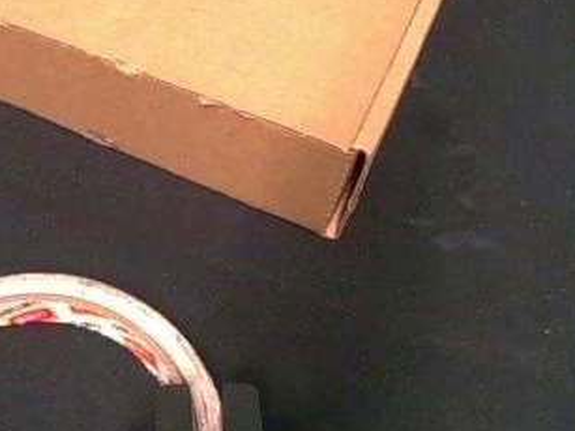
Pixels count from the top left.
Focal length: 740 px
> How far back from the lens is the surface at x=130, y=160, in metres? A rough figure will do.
0.23
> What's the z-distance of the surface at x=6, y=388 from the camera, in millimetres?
181
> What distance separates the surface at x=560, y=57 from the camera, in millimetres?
288
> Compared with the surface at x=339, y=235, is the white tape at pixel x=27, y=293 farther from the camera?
No.
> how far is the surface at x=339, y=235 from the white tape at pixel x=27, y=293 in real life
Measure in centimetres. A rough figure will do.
9
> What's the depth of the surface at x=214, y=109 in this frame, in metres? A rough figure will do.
0.20
